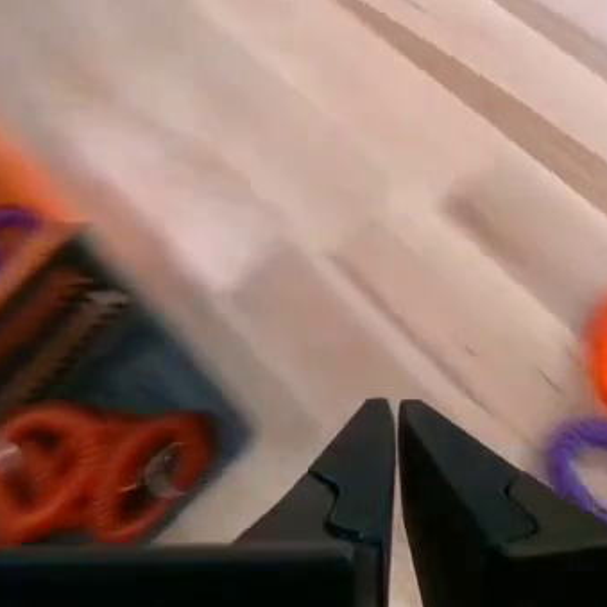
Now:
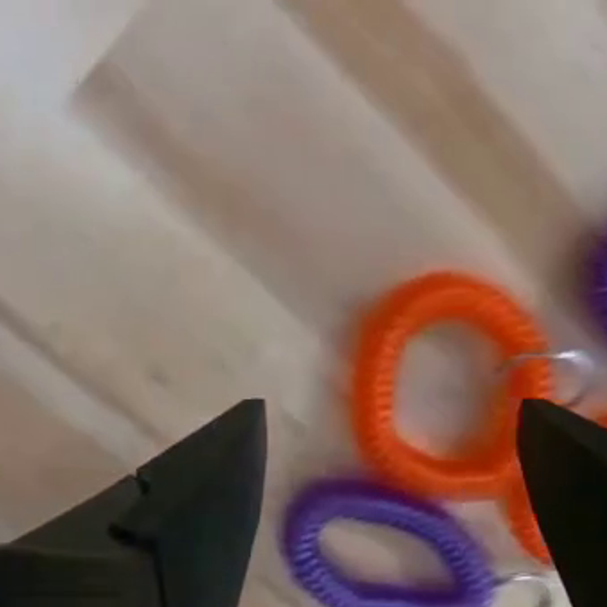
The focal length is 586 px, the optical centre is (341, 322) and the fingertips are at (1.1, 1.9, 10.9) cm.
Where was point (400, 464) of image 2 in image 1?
out of view
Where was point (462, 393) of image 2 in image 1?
out of view
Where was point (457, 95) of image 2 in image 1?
out of view
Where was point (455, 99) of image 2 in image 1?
out of view
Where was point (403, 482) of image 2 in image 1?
out of view
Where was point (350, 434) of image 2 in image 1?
[589, 390]
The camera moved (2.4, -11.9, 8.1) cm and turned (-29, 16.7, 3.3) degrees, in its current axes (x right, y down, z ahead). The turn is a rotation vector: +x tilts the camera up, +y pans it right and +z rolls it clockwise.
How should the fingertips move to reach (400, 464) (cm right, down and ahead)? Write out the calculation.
Same point in image 1: out of view, so can't triangulate
Depth by eye: about 13.5 cm
Right of the camera = (x - centre x) * depth / focal length = (400 - 341) * 13.5 / 586 = 1.4 cm
Down from the camera = (y - centre y) * depth / focal length = (464 - 322) * 13.5 / 586 = 3.3 cm
From the fingertips = (right, down, depth) - fingertips = (1.4, 3.3, 13.5) - (1.1, 1.9, 10.9) = (0.3, 1.4, 2.6) cm
Between the fingers? no
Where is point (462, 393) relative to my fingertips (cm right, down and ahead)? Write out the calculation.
Same point in image 1: out of view, so can't triangulate
Depth by eye: about 13.6 cm
Right of the camera = (x - centre x) * depth / focal length = (462 - 341) * 13.6 / 586 = 2.8 cm
Down from the camera = (y - centre y) * depth / focal length = (393 - 322) * 13.6 / 586 = 1.6 cm
From the fingertips = (right, down, depth) - fingertips = (2.8, 1.6, 13.6) - (1.1, 1.9, 10.9) = (1.7, -0.3, 2.7) cm
Between the fingers? no
